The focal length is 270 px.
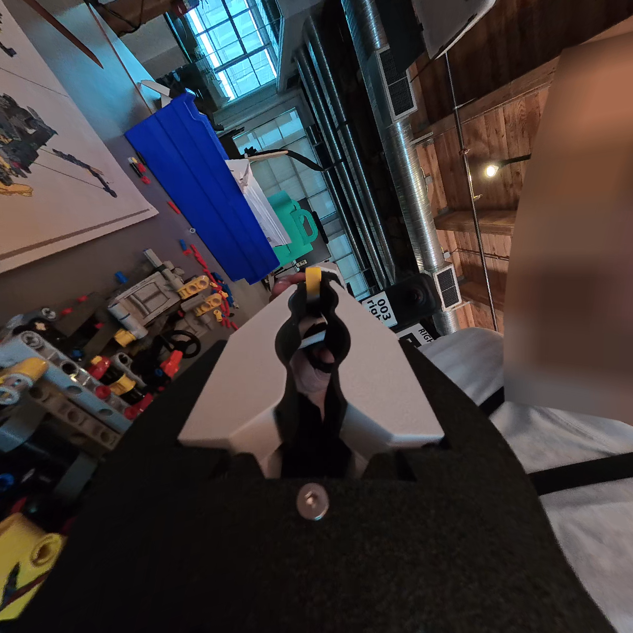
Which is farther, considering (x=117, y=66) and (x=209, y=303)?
(x=117, y=66)

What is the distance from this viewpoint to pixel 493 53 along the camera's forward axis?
8.263 ft

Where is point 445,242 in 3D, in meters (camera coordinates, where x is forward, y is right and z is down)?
(4.514, 2.194, -1.252)

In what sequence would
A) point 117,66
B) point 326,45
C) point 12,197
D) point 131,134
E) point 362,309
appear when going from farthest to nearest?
1. point 326,45
2. point 117,66
3. point 131,134
4. point 12,197
5. point 362,309

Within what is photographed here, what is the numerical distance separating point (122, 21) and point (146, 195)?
14.994 ft

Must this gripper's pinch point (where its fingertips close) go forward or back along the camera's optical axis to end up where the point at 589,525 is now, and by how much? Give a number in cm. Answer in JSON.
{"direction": "forward", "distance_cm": 4.6}

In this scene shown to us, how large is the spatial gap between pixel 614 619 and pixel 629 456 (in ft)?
0.356

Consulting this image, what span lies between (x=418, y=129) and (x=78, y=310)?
475.1 centimetres

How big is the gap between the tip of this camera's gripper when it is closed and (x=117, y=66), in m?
0.649

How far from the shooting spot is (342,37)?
14.555 ft

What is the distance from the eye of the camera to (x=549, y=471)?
226 millimetres

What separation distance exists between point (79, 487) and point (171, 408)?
0.057m

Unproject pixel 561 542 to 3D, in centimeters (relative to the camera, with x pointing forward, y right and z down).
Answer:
(19.7, 18.2, 16.8)

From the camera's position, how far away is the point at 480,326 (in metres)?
4.730

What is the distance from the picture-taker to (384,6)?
0.642 metres

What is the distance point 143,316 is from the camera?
179 millimetres

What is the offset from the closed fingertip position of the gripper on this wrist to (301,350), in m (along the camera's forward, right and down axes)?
(0.099, -0.015, 0.047)

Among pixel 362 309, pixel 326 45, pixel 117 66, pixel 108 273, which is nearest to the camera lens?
pixel 362 309

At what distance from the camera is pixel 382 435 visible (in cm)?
6.5

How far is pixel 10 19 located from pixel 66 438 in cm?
36.6

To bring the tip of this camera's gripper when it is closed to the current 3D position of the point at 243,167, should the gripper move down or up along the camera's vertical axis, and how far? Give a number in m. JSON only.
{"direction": "up", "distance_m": 0.262}

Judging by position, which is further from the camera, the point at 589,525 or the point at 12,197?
the point at 589,525

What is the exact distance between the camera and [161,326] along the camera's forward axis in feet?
0.544

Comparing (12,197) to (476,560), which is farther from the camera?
(12,197)

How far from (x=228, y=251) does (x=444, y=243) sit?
4819mm

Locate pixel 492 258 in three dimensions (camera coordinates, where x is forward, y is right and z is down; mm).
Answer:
(3782, 2505, -824)

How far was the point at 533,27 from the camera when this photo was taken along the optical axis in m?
2.142
